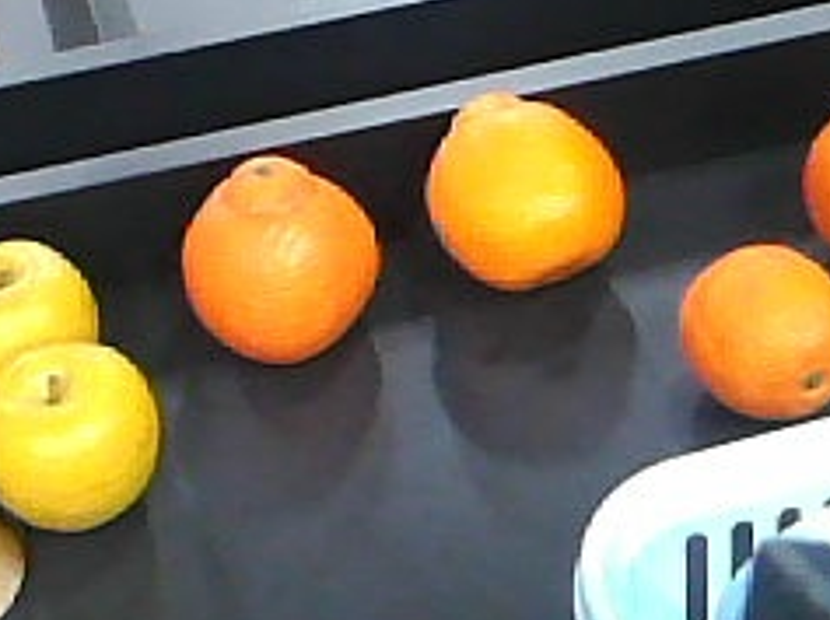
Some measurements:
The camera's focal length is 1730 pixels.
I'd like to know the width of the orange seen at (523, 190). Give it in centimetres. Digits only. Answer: 9.2
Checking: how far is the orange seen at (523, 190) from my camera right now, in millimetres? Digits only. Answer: 790
